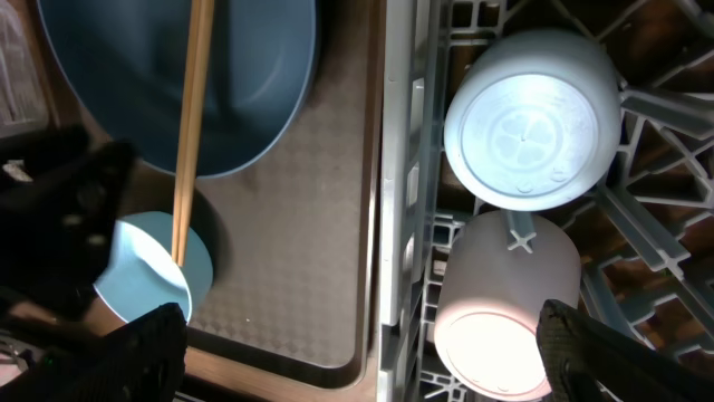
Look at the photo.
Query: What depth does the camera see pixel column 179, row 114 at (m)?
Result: About 0.285 meters from the camera.
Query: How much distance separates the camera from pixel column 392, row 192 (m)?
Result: The camera is 0.153 meters from pixel column 392, row 192.
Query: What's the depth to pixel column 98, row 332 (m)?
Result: It's roughly 0.461 meters from the lens.
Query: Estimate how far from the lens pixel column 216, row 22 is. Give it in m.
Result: Roughly 0.252 meters from the viewpoint.
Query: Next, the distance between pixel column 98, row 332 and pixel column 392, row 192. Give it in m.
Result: It's about 0.493 meters.
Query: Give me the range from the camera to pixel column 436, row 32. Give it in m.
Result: The depth is 0.168 meters.
